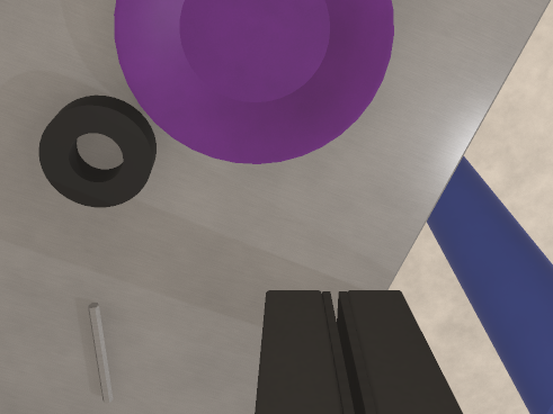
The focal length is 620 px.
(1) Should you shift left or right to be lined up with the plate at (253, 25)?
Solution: Left, no doubt.
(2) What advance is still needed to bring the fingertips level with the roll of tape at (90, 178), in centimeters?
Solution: 28.3 cm forward.
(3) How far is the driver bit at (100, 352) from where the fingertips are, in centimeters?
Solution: Approximately 39.7 cm.
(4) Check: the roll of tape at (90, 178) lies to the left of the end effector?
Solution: Yes
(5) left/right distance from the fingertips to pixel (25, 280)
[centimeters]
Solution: About 17.0 cm left.
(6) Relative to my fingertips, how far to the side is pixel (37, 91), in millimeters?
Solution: It comes to 142 mm left.
